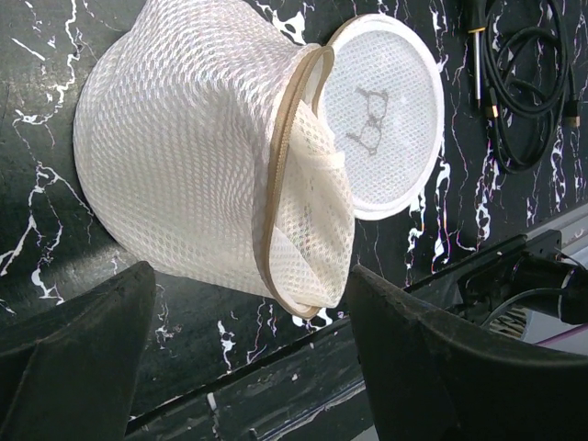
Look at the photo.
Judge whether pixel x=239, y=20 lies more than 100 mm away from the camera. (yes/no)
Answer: Yes.
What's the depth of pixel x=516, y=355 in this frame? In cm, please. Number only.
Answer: 6.7
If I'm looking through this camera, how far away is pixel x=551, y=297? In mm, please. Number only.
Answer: 448
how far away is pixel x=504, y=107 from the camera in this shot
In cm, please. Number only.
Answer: 44.4
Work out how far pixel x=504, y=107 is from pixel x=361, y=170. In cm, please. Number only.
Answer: 21.2
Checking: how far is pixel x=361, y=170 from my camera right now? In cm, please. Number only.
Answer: 34.0
